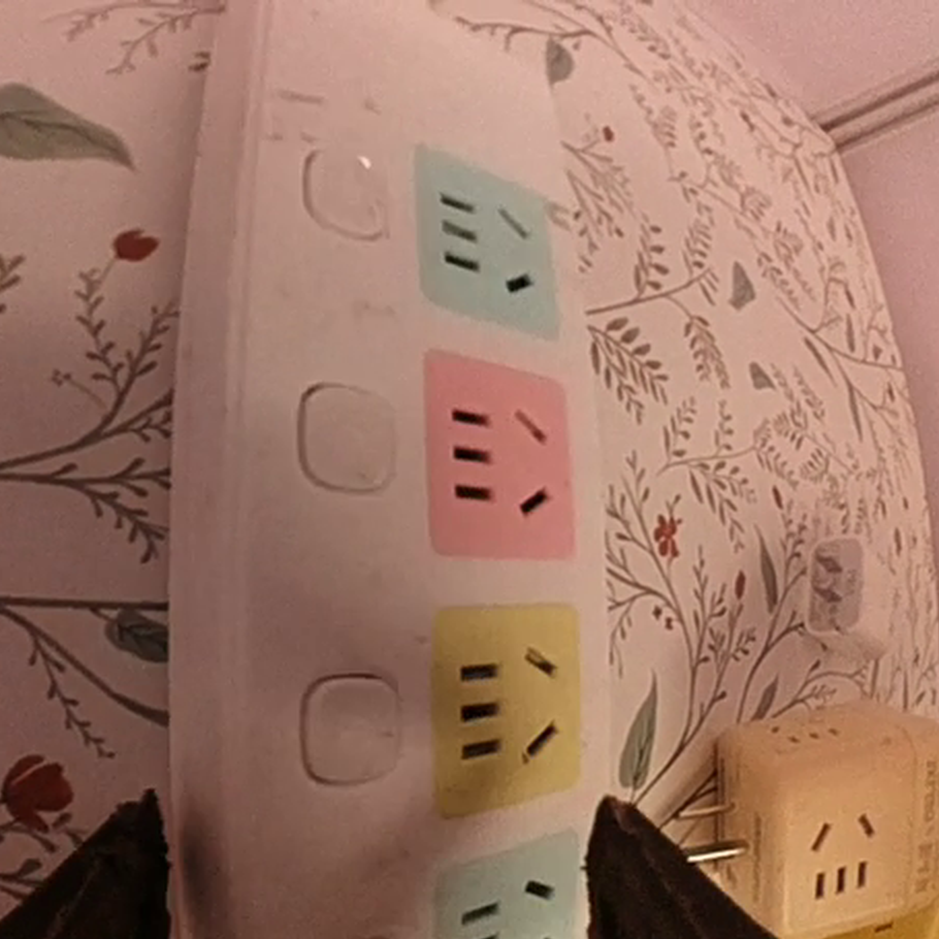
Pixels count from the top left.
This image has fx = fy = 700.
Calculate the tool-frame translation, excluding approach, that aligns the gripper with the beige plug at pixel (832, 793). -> 4.5 inches right, 1.6 inches down
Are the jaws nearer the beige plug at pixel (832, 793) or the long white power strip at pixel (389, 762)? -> long white power strip
